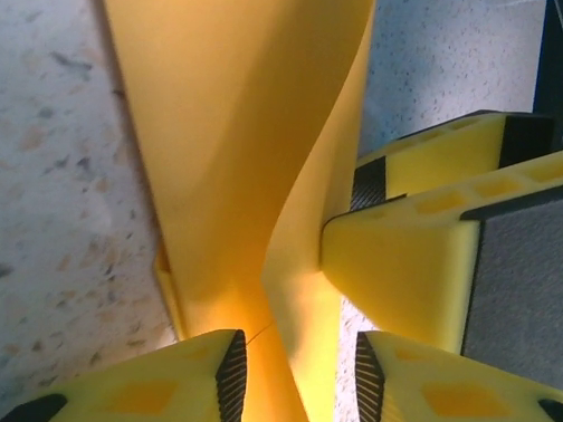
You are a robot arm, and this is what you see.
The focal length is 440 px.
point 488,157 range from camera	6 in
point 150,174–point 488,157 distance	4 in
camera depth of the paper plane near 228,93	4 in
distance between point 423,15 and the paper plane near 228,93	5 in
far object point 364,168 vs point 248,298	point 364,168
